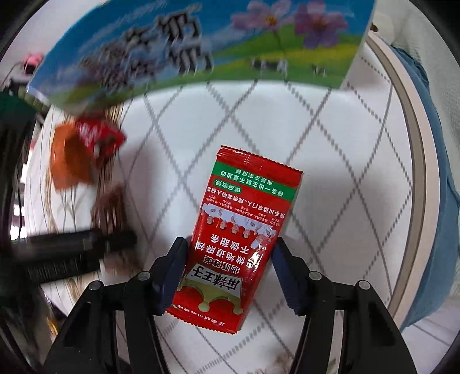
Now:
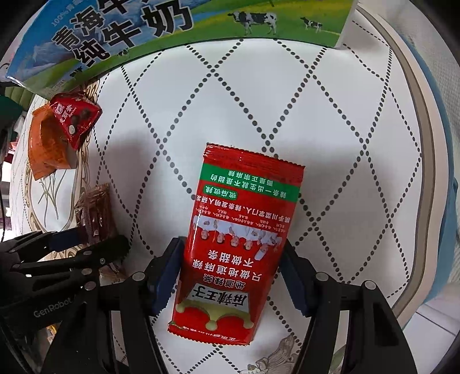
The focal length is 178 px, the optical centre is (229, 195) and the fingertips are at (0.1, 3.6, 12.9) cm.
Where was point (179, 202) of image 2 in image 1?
[184, 214]
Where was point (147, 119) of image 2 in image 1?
[170, 151]
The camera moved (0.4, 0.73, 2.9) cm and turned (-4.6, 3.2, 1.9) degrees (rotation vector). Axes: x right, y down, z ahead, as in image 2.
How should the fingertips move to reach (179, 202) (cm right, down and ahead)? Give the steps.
In image 1: (184, 214)
Lens distortion: small
Without the rotation = (184, 214) rotated by (4.6, -3.2, -1.9) degrees = (174, 201)
Parallax in x = 174 - 179 = -5 px, too small to triangulate
Depth by eye ~ 12.9 cm
Right of the camera = (x - centre x) * depth / focal length = (179 - 229) * 12.9 / 178 = -3.6 cm
Down from the camera = (y - centre y) * depth / focal length = (202 - 195) * 12.9 / 178 = 0.5 cm
From the fingertips = (right, down, depth) - fingertips = (-3.6, 0.5, 12.9) - (0.1, 3.6, 12.9) = (-3.7, -3.1, 0.0) cm
Between the fingers? no
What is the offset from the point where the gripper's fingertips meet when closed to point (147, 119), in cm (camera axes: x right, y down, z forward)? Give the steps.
In image 1: (170, 151)
Lens distortion: too large to triangulate
Depth by eye ~ 13.0 cm
Right of the camera ~ -7.0 cm
Down from the camera ~ -6.4 cm
From the fingertips = (right, down, depth) - fingertips = (-7.0, -6.4, 13.0) - (0.1, 3.6, 12.9) = (-7.1, -10.0, 0.1) cm
Between the fingers? no
